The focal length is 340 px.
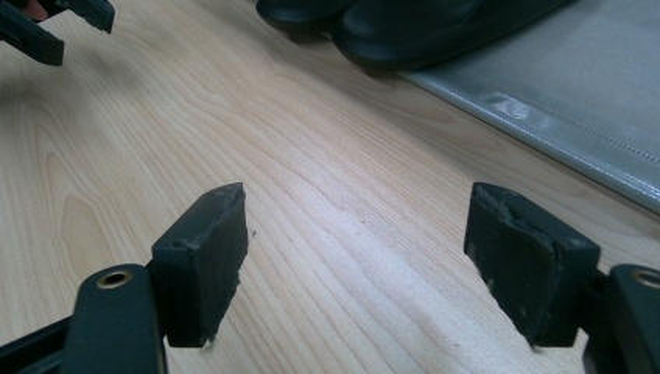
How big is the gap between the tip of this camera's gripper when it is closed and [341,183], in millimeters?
92

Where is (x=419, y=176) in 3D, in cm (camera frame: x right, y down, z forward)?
(5.3, -0.6, 19.8)

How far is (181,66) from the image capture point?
1.009 ft

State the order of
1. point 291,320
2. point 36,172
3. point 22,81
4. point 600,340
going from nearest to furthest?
point 600,340
point 291,320
point 36,172
point 22,81

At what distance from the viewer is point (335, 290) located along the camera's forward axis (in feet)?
0.550

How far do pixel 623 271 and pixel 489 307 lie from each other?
0.324 ft

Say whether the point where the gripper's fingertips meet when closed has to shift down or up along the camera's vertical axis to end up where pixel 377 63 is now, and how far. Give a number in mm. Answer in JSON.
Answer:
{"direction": "up", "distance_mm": 89}

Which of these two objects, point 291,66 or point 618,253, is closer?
point 618,253

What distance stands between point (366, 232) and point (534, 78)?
156 mm

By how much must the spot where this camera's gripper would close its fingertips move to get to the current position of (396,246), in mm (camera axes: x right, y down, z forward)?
(26, 25, 63)

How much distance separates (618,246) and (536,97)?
0.102 metres

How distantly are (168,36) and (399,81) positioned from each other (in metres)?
0.247

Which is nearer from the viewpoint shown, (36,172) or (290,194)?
(290,194)

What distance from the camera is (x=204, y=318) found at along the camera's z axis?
70mm

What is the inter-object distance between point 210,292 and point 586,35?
11.74 inches

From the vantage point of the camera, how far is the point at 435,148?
0.208m

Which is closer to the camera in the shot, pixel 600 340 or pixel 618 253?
pixel 600 340

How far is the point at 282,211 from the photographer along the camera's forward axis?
20.0 centimetres

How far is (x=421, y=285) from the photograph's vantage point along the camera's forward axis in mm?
162

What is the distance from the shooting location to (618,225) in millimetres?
164

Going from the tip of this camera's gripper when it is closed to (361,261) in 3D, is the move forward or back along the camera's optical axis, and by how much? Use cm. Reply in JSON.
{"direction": "forward", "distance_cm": 6.2}

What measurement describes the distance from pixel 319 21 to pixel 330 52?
30 millimetres

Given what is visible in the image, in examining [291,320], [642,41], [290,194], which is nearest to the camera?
[291,320]

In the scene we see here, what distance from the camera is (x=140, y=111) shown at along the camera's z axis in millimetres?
277

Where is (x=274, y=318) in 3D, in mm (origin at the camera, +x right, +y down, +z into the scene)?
(-27, 64, 164)

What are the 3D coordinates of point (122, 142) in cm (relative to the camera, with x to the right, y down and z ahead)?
(-15.9, -3.4, 25.9)

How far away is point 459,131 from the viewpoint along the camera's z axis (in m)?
0.213
